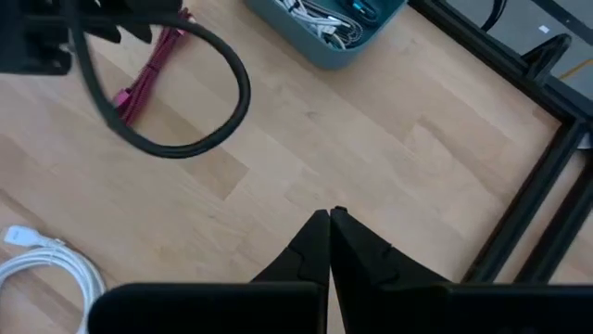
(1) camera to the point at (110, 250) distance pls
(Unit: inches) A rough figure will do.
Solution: 13 in
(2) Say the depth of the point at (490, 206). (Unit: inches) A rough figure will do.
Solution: 15 in
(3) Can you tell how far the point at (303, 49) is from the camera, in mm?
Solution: 360 mm
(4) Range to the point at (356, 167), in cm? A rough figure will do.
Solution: 37 cm
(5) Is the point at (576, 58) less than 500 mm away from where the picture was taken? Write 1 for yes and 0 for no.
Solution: 0
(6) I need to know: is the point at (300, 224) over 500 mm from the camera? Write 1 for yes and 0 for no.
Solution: 0
